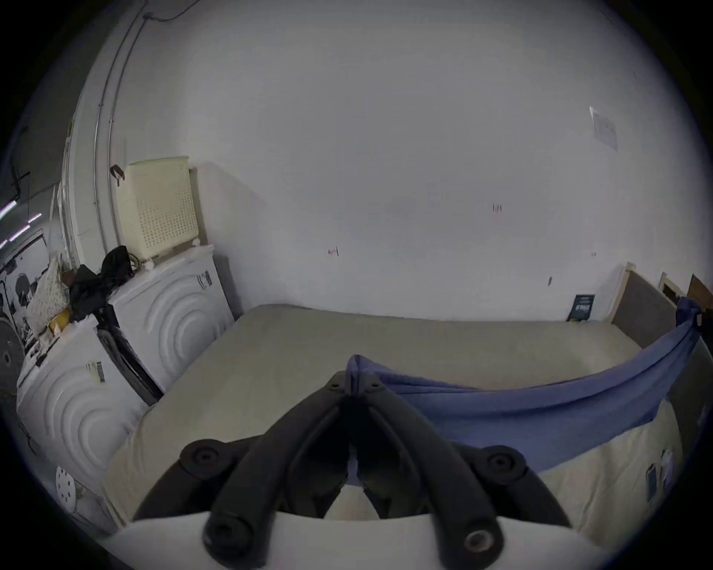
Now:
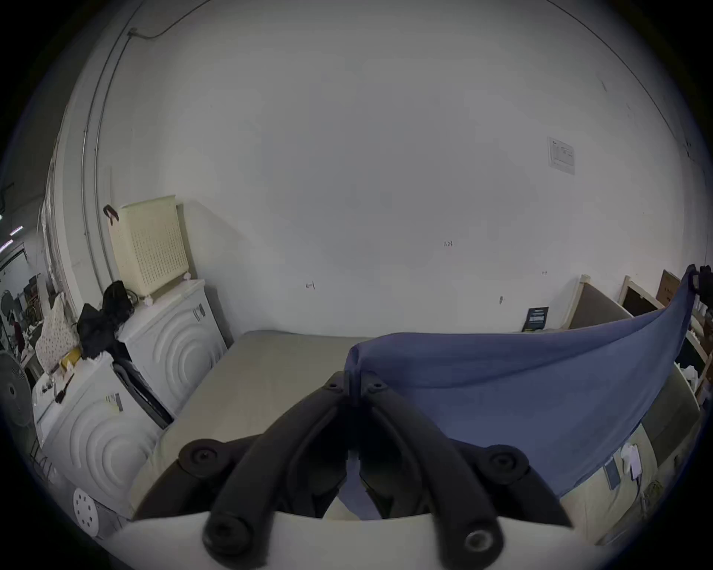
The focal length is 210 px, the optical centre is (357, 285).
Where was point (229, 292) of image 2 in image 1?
[241, 261]
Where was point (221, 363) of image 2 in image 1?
[225, 338]
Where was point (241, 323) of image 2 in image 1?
[253, 295]
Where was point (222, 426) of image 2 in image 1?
[211, 412]
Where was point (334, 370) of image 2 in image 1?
[356, 352]
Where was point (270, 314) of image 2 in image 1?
[285, 285]
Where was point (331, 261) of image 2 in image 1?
[359, 221]
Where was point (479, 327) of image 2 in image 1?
[525, 312]
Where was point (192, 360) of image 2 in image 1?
[193, 332]
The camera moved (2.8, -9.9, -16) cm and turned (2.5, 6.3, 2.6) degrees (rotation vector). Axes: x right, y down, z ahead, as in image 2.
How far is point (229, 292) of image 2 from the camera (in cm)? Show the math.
Match in image 1: (241, 261)
Lens distortion: too large to triangulate
Depth by eye: about 108.2 cm
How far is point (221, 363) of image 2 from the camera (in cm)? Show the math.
Match in image 1: (225, 338)
Lens distortion: too large to triangulate
Depth by eye: about 83.1 cm
